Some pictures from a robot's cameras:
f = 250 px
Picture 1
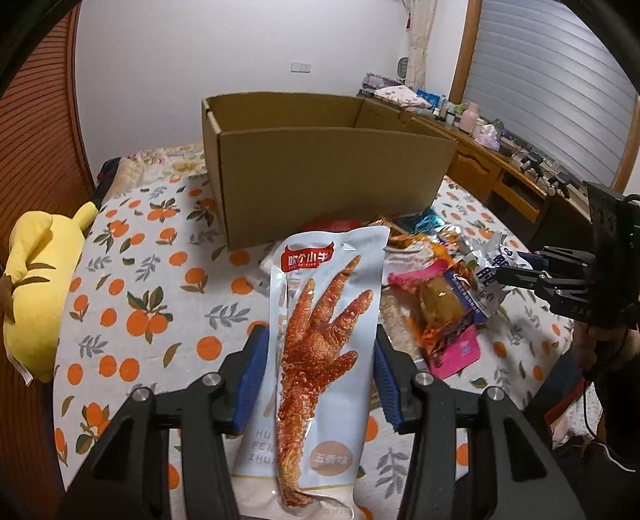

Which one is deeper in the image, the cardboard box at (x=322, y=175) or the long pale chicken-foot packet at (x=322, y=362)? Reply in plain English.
The cardboard box, I'd say.
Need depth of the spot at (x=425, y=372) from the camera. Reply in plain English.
That's 7.7 centimetres.
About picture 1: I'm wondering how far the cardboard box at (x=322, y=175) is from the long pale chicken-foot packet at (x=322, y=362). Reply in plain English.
Somewhere around 17.5 centimetres.
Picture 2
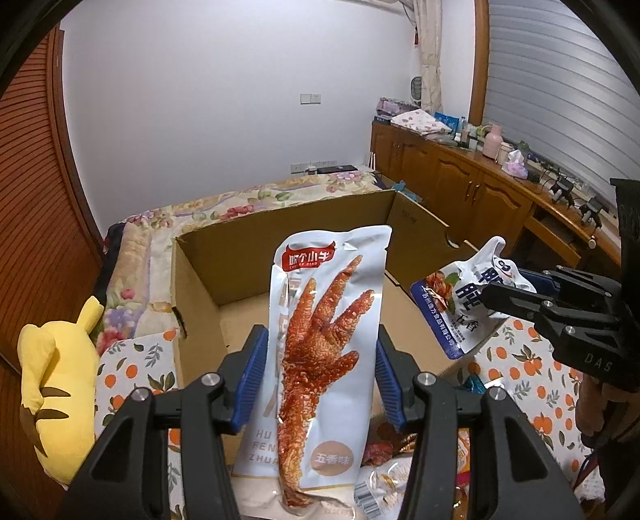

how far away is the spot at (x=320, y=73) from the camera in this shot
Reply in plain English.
I'd say 155.6 centimetres.
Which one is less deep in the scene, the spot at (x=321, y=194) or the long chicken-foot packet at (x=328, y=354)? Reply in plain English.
The long chicken-foot packet at (x=328, y=354), by the look of it.
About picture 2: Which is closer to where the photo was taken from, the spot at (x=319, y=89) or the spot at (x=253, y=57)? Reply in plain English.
It looks like the spot at (x=253, y=57) is nearer.
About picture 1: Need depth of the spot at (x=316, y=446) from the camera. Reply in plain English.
9.0 centimetres.
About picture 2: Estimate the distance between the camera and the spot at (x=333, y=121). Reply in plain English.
About 186.8 centimetres from the camera.
